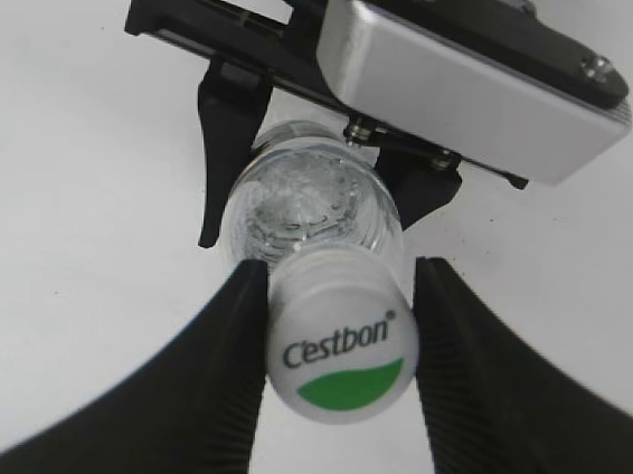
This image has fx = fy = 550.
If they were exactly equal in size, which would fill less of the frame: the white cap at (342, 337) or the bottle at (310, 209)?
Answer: the bottle
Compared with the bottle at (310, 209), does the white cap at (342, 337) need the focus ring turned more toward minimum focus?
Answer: yes
